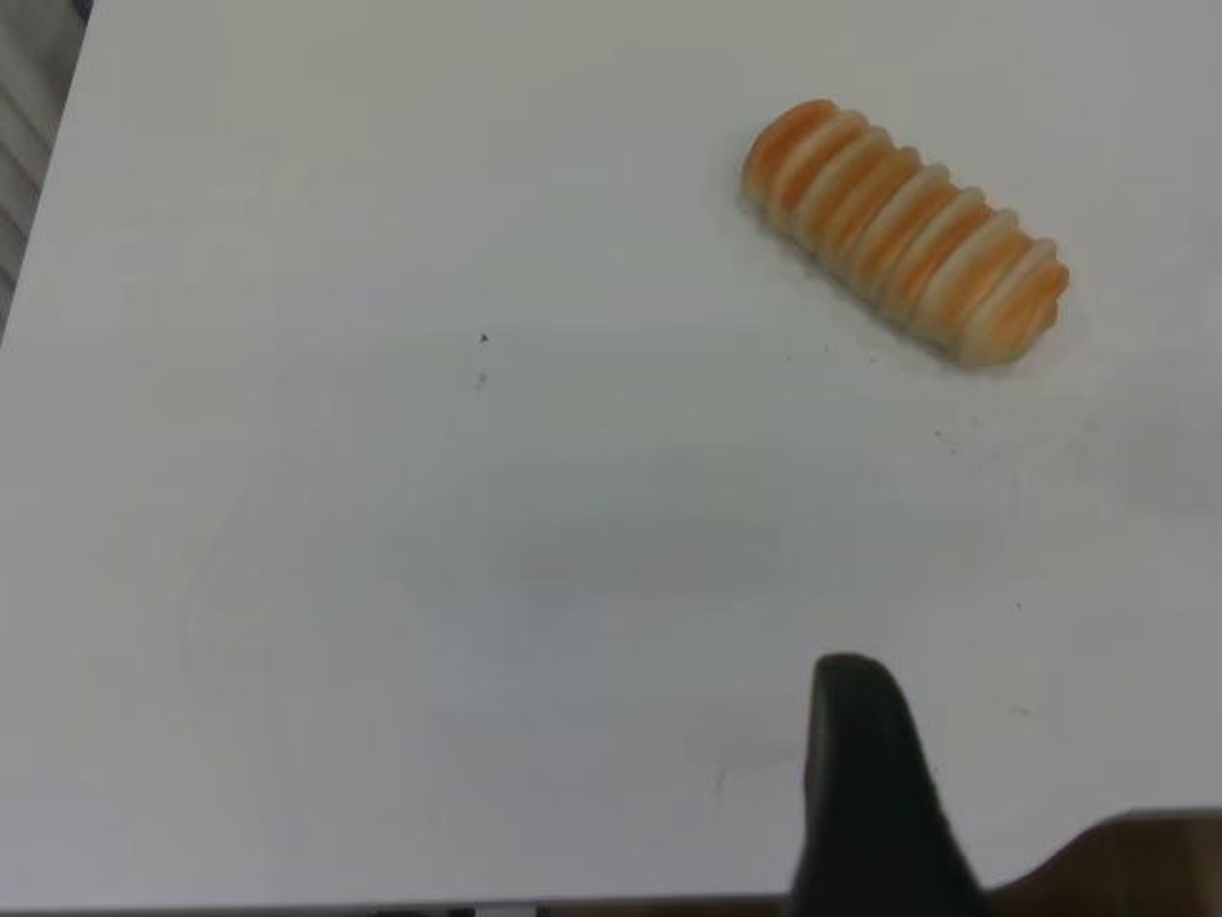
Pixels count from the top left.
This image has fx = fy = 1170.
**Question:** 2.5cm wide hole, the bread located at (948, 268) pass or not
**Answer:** no

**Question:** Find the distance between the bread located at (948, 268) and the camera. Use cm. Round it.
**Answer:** I'd estimate 45cm.

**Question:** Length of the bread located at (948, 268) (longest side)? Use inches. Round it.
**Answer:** Best guess, 5in.

